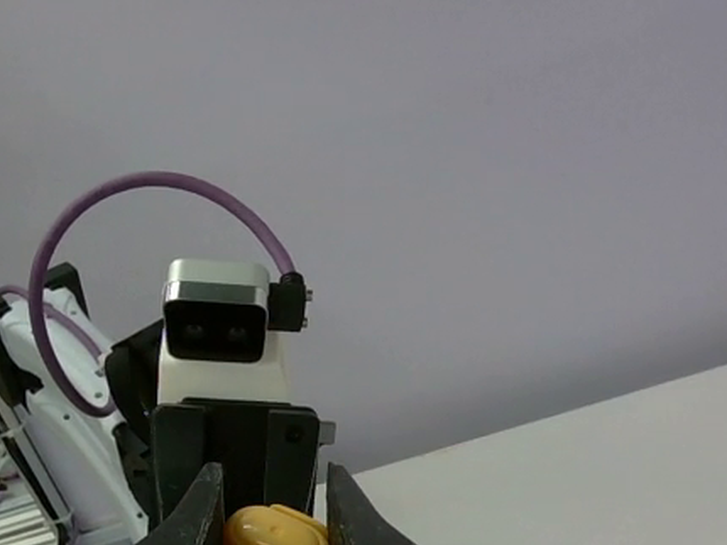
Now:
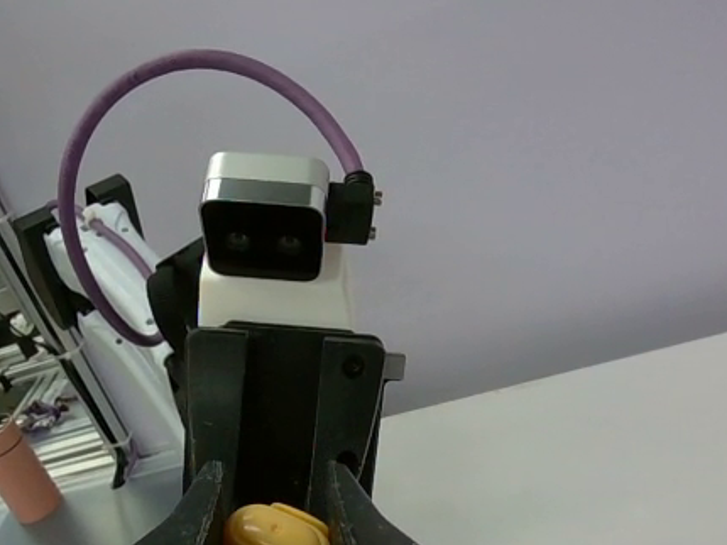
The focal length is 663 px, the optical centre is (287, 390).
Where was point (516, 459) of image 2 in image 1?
[442, 517]
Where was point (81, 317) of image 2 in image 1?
[30, 395]
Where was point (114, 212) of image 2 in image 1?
[62, 297]
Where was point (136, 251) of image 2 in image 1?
[84, 332]
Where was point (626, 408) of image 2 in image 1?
[537, 466]
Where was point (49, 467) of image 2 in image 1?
out of view
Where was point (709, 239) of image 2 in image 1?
[598, 314]
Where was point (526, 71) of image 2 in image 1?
[432, 172]
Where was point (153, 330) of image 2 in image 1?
[103, 403]
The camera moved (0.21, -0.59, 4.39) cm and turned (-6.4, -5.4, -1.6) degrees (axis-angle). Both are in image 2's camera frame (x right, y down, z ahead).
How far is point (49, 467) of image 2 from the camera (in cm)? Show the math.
In image 1: out of view, so can't triangulate
Depth by eye ≈ 96.0 cm
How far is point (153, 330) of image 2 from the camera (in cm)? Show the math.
In image 1: (103, 403)
Lens distortion: small
Without the rotation = (103, 403) rotated by (6.4, 5.4, 1.6) degrees = (169, 325)
Disparity in x = 169 − 153 = 16 px
Pixels from centre = 169 − 287 = -118 px
Depth = (focal length × move right − pixels from centre × move ahead) / disparity = (663 × 0.21 − (-118) × 4.39) / 16 = (139.23 − (-518.02)) / 16 = 657.25 / 16 = 41.1 cm
